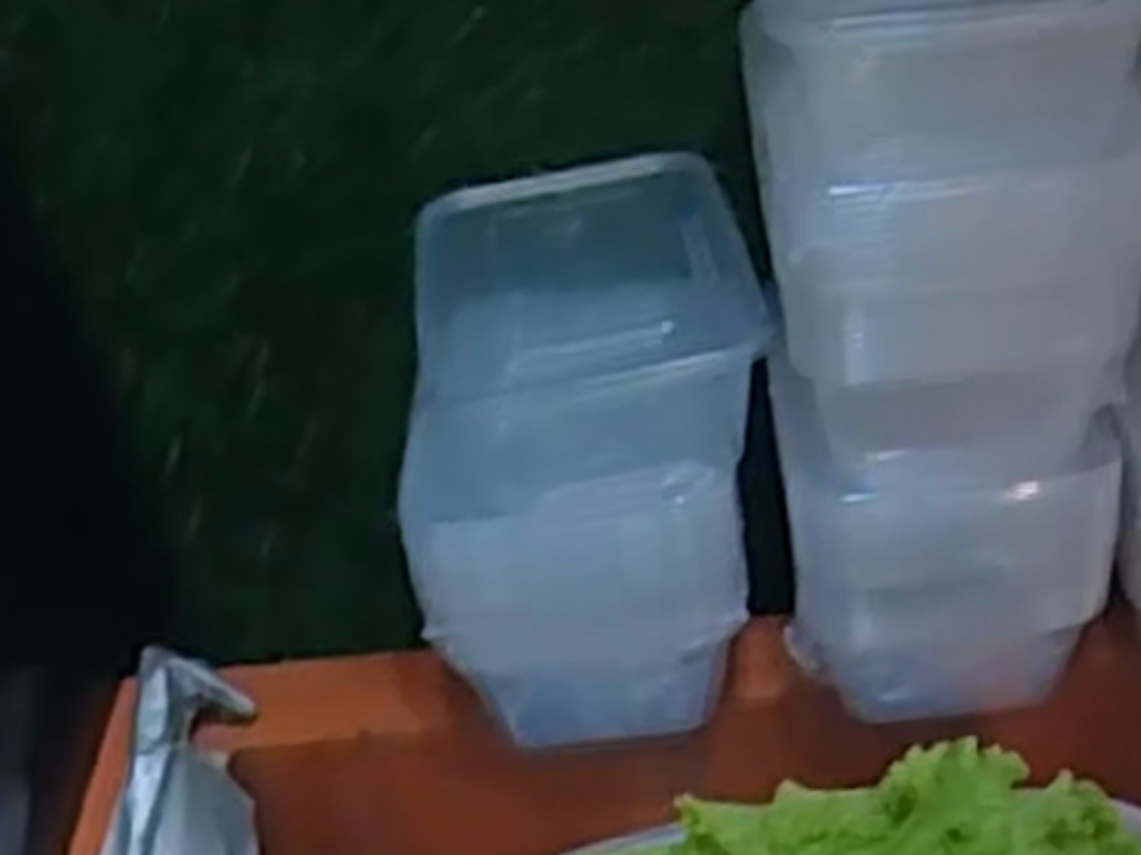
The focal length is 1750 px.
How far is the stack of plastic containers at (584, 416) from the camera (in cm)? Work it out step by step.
Edges: (603, 162), (562, 747)
True size: about 22.8 cm
Size in the image = sqrt((603 - 562)^2 + (747 - 162)^2) = 586 px
Distance from the camera = focal length * true size / size in the image = 1750 * 22.8 / 586 = 68.1 cm
